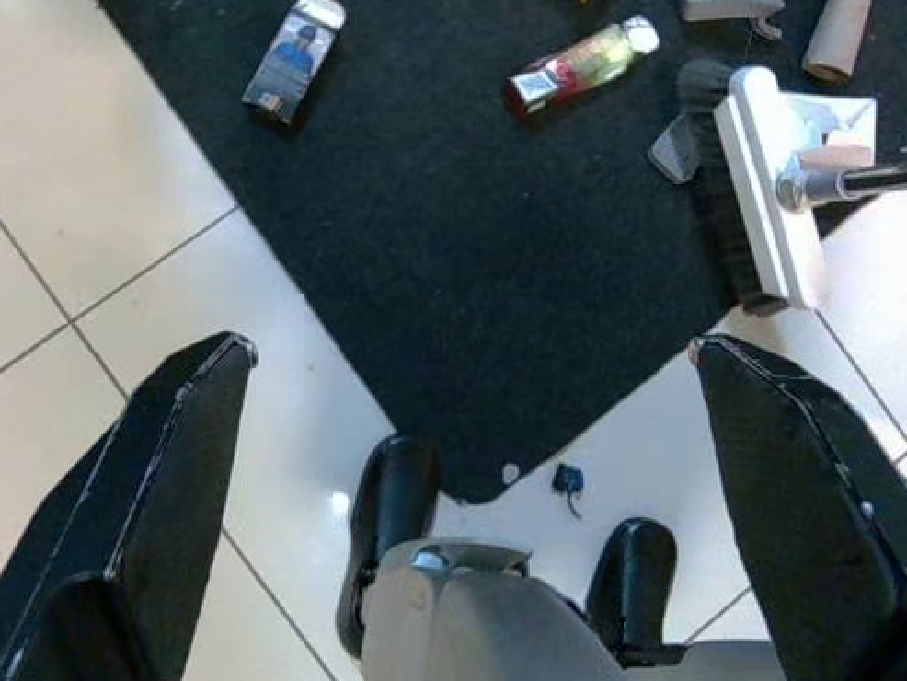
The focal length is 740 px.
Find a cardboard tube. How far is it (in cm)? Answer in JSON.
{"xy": [836, 28], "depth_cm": 73.3}
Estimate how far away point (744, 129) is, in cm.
63.2
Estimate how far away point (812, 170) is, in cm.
60.5
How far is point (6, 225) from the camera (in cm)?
66.4
